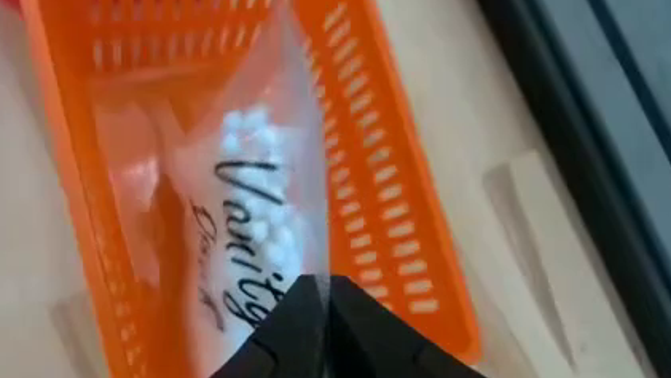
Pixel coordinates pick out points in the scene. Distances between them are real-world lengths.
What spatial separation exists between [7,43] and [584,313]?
0.935ft

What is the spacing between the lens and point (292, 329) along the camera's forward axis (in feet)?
0.25

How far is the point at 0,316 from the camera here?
0.535ft

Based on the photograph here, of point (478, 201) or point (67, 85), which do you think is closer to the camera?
point (67, 85)

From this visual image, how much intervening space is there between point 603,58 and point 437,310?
5.614 feet

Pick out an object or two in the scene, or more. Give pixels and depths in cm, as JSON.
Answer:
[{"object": "orange basket", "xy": [392, 214], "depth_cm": 19.5}]

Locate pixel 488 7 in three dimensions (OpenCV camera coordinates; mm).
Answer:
(79, -95, 285)

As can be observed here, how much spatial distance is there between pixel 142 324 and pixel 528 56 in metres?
0.23

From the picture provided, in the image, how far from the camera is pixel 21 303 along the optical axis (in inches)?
6.55

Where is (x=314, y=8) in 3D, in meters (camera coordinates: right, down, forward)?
(-0.008, -0.069, 0.202)

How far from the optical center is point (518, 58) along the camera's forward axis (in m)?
0.28

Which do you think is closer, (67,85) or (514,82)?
(67,85)

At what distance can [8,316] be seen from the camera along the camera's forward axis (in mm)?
164

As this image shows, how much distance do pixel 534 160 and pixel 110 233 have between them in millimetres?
211

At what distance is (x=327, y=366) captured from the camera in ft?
0.28

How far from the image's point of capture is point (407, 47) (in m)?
0.26

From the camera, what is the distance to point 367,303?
0.293 feet

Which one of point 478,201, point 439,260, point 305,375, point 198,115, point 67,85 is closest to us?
point 305,375
